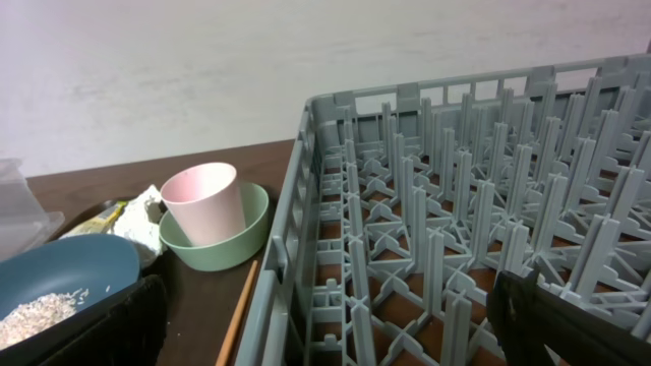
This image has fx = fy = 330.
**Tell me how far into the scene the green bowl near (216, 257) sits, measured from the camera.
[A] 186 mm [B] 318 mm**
[B] 318 mm

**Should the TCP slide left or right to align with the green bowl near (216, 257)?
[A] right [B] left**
[B] left

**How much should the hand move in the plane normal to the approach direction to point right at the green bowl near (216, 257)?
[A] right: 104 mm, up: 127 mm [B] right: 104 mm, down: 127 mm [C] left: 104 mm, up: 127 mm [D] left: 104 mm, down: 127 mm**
[D] left: 104 mm, down: 127 mm

